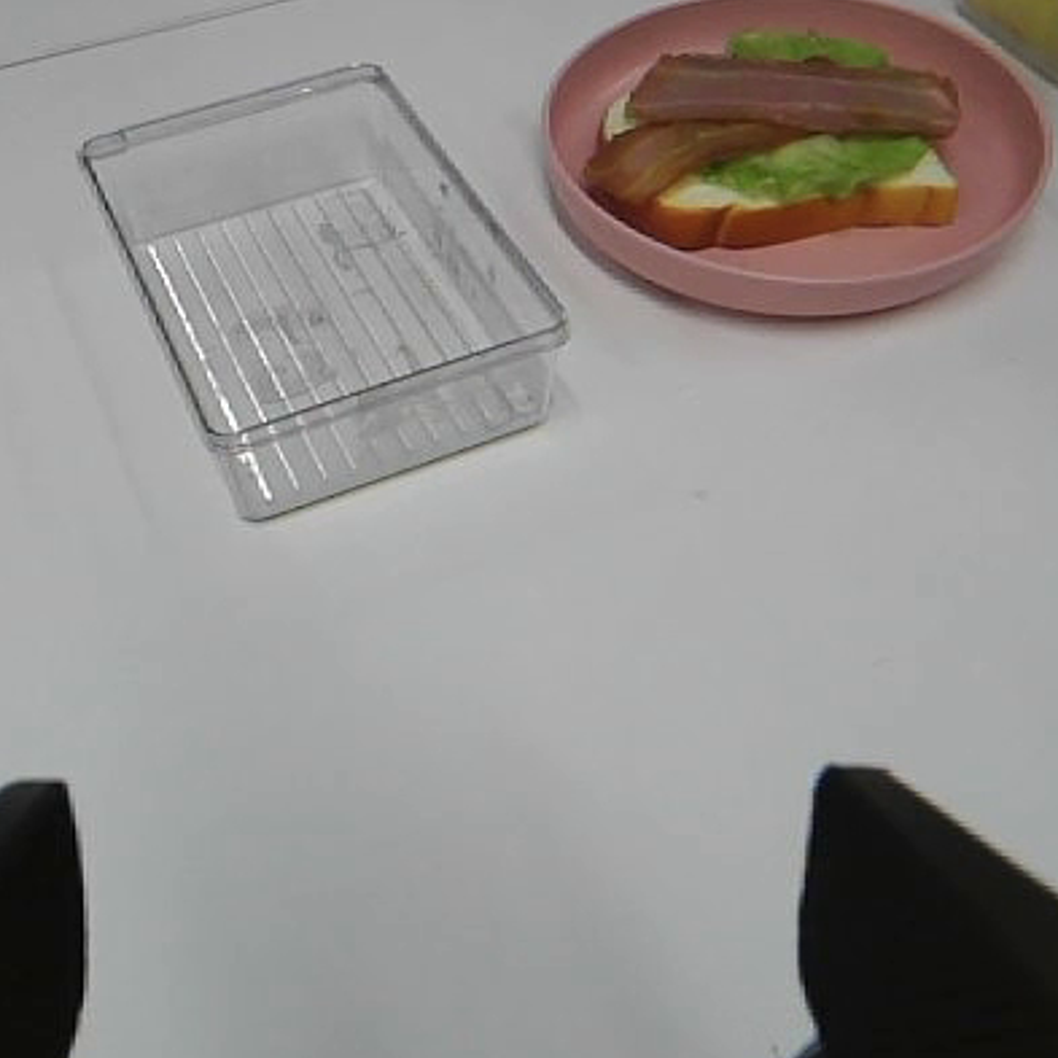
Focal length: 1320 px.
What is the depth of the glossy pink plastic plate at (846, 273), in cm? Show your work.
True size ≈ 20.2 cm
Opposite edges: (550, 153), (1048, 153)
Size in pixels = 1048 - 550 = 498 px
Distance from the camera = focal length · true size / size in pixels = 1320 · 20.2 / 498 = 53.5 cm
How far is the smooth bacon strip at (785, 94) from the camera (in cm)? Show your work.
True size ≈ 13.3 cm
Opposite edges: (637, 86), (957, 105)
Size in pixels = √((957 - 637)² + (105 - 86)²) = 321 px
Distance from the camera = focal length · true size / size in pixels = 1320 · 13.3 / 321 = 54.7 cm
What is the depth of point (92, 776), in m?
0.41
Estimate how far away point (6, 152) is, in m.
0.62
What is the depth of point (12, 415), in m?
0.51
